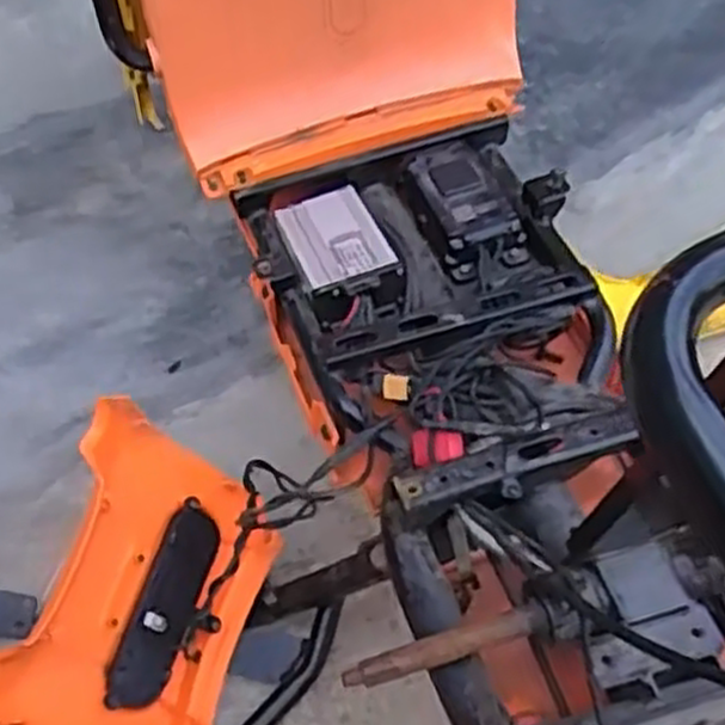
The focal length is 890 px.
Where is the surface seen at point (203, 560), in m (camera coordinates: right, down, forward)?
(-0.128, 0.159, 0.701)

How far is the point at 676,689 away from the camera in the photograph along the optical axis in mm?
498

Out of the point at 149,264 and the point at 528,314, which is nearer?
the point at 528,314

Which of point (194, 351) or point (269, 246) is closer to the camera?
point (269, 246)

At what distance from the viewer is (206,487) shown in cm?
70.1

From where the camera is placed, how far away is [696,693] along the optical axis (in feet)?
1.621

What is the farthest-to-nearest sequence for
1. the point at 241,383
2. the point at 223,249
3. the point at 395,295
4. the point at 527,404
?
the point at 223,249 → the point at 241,383 → the point at 395,295 → the point at 527,404

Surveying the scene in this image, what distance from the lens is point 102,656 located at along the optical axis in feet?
2.165

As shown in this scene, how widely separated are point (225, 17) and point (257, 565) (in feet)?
2.380

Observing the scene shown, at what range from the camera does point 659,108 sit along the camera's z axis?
3.753ft

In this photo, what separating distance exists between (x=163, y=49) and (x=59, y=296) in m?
0.406

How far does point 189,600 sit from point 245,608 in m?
0.045

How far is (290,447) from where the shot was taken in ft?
2.754

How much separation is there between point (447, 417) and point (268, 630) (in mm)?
271

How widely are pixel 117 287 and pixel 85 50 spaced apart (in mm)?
377

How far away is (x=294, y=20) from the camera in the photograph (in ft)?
3.628

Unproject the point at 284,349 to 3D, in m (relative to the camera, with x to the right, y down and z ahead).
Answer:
(-0.065, -0.011, 0.726)

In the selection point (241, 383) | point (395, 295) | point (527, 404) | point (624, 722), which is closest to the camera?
point (624, 722)

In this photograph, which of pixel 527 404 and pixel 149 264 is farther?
pixel 149 264

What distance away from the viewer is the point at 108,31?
0.667 metres

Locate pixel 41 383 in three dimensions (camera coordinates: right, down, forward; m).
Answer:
(-0.319, 0.021, 0.850)

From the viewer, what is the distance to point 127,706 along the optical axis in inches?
25.88

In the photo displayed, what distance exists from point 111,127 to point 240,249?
231 mm
